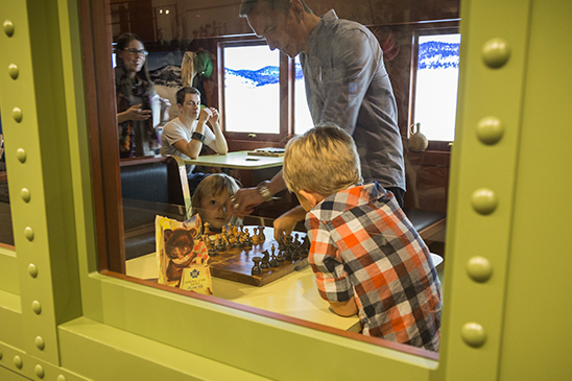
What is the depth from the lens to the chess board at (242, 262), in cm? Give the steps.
Edge pixels: (211, 274), (306, 257)
Physical size across the view ≈ 24.1 cm
Apparent size = sqrt((306 - 211)^2 + (274 - 257)^2) = 97 px
Focal length ≈ 500 px
Distance = focal length * physical size / apparent size = 500 * 24.1 / 97 = 124.2 cm
